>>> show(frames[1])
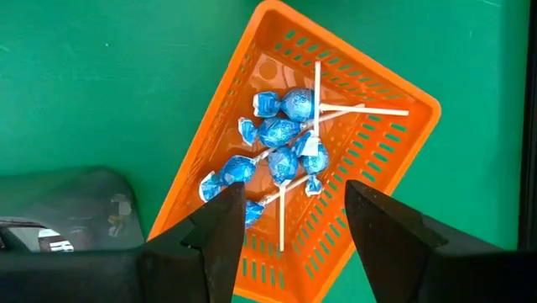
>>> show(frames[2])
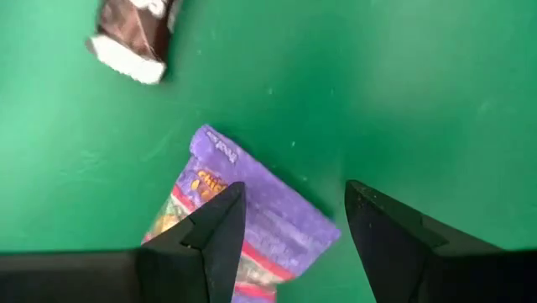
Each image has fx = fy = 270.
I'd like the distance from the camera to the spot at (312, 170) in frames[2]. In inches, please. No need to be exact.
It's 5 in away.

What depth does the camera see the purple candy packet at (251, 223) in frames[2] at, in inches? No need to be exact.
The purple candy packet at (251, 223) in frames[2] sits about 4 in away.

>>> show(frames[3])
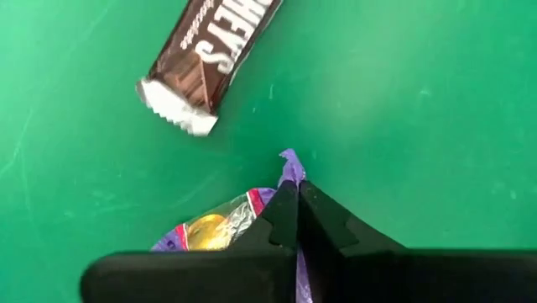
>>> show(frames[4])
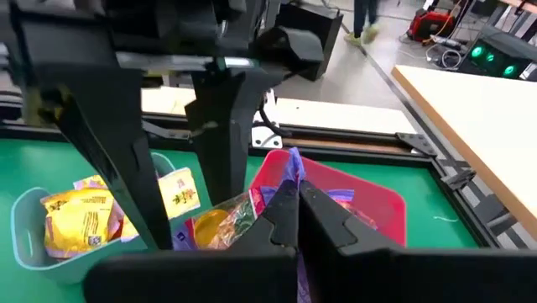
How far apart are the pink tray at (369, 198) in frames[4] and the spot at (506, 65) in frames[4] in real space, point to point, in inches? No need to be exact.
Best guess: 121 in.

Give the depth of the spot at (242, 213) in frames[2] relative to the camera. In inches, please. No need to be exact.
4 in.

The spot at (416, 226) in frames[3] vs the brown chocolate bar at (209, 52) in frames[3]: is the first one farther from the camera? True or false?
true

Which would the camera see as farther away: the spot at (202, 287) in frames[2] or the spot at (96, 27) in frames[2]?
The more distant is the spot at (96, 27) in frames[2].

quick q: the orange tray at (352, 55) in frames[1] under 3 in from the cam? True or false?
false

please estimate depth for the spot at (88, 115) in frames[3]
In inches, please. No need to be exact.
I'd estimate 4 in.

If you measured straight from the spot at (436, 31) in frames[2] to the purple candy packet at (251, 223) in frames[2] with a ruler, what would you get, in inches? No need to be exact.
About 4 in.

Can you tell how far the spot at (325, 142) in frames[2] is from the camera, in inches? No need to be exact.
About 4 in from the camera.

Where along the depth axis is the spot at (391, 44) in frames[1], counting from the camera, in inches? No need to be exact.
I'd estimate 8 in.

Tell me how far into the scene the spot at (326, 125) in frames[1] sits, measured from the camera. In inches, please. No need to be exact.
Roughly 8 in.

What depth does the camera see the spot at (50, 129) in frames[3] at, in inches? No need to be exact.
4 in or so.

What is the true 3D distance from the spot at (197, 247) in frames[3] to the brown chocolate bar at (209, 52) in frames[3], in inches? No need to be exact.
Best guess: 3 in.

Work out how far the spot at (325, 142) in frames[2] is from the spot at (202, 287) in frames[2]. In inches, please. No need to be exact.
Estimated: 3 in.

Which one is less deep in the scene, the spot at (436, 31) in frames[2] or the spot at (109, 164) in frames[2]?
The spot at (436, 31) in frames[2] is nearer.

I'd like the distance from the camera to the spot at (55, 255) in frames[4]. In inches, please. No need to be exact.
Roughly 11 in from the viewpoint.

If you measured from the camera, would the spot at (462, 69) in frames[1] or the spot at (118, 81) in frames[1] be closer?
The spot at (118, 81) in frames[1], by the look of it.

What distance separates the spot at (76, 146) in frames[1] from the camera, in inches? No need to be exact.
Estimated at 7 in.

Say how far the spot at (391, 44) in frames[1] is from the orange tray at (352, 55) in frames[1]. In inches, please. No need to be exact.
Looks like 3 in.

